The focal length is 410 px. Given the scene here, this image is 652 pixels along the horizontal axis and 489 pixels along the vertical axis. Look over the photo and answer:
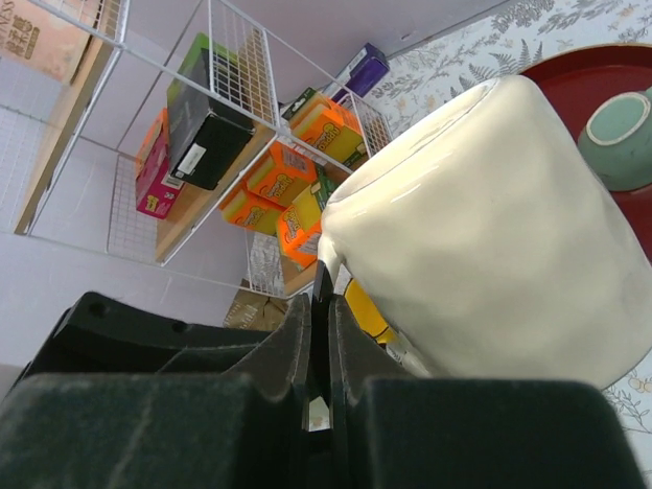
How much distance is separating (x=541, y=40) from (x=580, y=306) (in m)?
0.511

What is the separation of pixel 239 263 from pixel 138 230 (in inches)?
8.94

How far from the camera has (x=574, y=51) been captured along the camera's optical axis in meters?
0.442

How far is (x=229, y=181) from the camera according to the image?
47.8 cm

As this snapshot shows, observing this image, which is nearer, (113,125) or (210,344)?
(210,344)

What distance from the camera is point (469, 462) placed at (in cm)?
3.0

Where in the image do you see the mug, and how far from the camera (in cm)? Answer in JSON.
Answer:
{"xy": [493, 257], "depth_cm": 11.0}

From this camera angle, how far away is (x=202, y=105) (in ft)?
1.434

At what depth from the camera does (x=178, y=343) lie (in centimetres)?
16.6

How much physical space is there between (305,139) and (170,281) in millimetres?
411

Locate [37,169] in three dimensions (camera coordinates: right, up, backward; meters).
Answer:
(-0.343, 0.089, -0.484)

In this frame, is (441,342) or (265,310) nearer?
(441,342)

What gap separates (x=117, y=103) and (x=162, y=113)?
4.17 inches

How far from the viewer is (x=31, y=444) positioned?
0.031 m

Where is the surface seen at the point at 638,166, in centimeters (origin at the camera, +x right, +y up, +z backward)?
(27.9, 6.9, -36.3)

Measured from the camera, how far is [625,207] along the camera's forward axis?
38.9 cm

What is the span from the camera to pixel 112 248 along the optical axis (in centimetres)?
74.2

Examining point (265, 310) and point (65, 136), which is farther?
point (265, 310)
